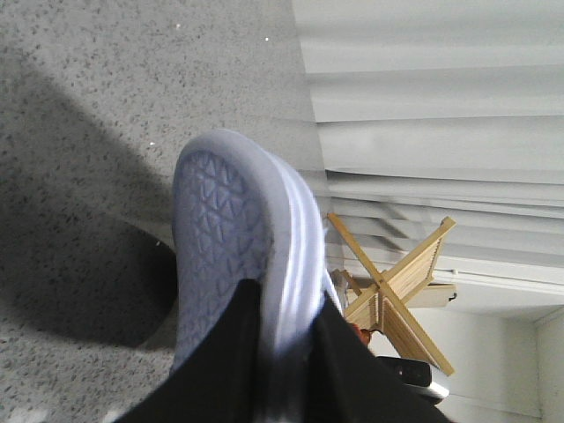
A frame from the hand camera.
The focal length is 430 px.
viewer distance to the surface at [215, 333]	9 cm
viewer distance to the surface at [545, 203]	92 cm
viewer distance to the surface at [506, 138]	75 cm
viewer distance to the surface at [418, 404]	7 cm
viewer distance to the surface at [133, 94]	24 cm
